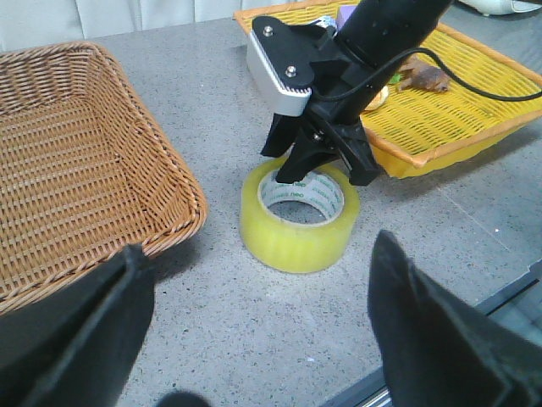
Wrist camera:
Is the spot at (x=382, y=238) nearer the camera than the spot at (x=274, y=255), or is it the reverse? The spot at (x=382, y=238) is nearer the lens.
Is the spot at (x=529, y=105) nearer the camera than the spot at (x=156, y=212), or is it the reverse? The spot at (x=156, y=212) is nearer the lens.
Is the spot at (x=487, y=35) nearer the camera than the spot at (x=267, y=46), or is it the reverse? The spot at (x=267, y=46) is nearer the lens.
